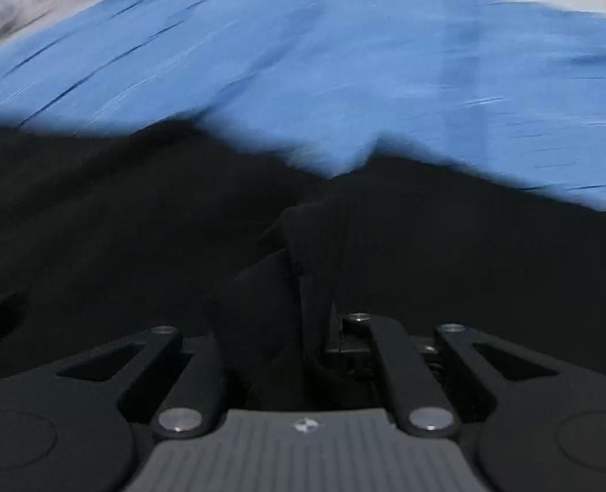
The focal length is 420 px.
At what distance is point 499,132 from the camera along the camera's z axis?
0.909 ft

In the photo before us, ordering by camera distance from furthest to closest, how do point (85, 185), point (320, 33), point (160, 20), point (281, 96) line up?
point (160, 20)
point (320, 33)
point (281, 96)
point (85, 185)

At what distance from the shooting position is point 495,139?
0.891 ft

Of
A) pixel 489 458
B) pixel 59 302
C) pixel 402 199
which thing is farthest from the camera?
pixel 402 199

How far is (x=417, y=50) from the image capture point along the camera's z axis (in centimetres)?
39.3

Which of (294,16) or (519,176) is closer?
(519,176)

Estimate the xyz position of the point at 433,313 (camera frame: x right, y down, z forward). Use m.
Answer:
(0.054, 0.029, 0.173)

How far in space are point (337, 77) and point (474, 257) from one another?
22.9 centimetres

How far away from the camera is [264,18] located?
1.619 feet

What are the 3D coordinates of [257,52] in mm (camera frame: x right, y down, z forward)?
(-48, -198, 410)

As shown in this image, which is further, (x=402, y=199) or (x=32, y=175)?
(x=32, y=175)

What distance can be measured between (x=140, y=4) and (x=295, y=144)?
1.869ft

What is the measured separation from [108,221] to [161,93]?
0.184 m

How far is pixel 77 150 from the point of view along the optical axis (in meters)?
0.268

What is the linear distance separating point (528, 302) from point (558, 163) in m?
0.131

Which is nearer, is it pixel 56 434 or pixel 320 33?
pixel 56 434

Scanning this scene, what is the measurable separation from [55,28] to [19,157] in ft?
1.515

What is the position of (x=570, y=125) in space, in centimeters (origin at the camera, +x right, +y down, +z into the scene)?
(21.0, -8.8, 28.0)

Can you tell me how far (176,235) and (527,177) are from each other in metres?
0.207

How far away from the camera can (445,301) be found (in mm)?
176

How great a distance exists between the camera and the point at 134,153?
25.7cm

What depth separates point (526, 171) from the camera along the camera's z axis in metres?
0.243

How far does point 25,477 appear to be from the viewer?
4.1 cm
